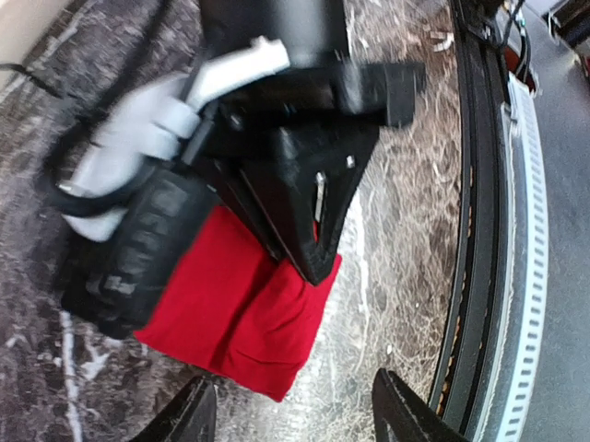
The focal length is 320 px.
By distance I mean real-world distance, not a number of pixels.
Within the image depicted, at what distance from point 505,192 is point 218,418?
0.278m

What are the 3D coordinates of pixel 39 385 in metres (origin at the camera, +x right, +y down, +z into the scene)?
(-0.138, 0.091, 0.122)

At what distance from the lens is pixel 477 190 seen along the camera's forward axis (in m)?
0.225

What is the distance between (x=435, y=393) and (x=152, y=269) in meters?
0.198

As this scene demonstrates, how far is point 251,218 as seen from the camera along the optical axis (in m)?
0.134

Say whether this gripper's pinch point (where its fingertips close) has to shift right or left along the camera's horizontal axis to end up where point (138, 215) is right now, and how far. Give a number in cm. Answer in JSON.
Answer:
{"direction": "left", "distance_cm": 3.7}

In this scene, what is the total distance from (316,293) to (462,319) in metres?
0.122

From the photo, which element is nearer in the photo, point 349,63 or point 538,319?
point 349,63

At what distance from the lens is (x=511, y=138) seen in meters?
0.251

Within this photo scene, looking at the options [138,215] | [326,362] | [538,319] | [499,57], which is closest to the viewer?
[138,215]

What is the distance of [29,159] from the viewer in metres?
0.148

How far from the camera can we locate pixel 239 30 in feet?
0.273

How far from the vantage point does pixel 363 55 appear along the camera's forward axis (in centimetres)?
22.8

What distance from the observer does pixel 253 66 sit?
0.249 ft

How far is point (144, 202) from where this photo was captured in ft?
0.224

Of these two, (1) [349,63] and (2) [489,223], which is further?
(2) [489,223]

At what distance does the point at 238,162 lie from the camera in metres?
0.112

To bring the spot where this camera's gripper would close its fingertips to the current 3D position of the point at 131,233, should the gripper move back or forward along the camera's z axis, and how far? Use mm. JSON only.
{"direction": "back", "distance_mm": 23}

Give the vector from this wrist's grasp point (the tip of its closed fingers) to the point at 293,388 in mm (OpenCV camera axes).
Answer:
(1, 39, 67)

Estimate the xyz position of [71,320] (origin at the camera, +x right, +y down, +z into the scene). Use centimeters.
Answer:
(-11.6, 5.3, 13.7)

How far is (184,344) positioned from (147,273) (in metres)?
0.086

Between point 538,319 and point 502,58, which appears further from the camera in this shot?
point 502,58

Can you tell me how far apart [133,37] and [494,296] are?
333 mm

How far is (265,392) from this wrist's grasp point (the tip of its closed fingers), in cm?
5.1

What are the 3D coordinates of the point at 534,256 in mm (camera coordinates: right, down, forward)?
(220, 30, 223)

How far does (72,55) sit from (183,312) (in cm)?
19.6

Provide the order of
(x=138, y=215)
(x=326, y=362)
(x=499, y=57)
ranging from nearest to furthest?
(x=138, y=215) → (x=326, y=362) → (x=499, y=57)
